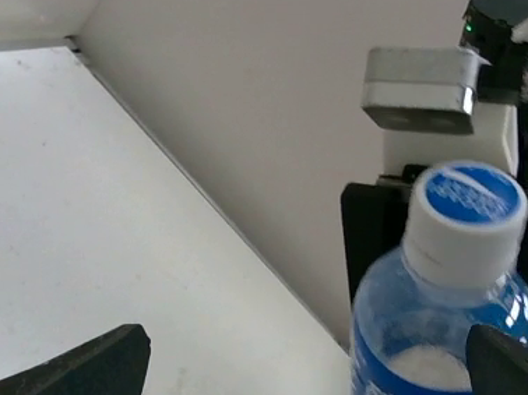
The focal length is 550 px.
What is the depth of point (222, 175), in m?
0.892
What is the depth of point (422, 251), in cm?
16.3
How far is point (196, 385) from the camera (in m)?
0.634
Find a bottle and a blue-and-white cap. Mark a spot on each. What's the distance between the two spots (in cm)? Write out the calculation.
Bottle: pixel (449, 279), depth ≈ 16.3 cm
Blue-and-white cap: pixel (467, 217), depth ≈ 15.5 cm
Gap across the image ≈ 1.8 cm
Depth gap = 16.3 - 15.5 = 0.8 cm
Distance = √(gap across the image² + depth gap²) = √(1.8² + 0.8²) = 2.0 cm
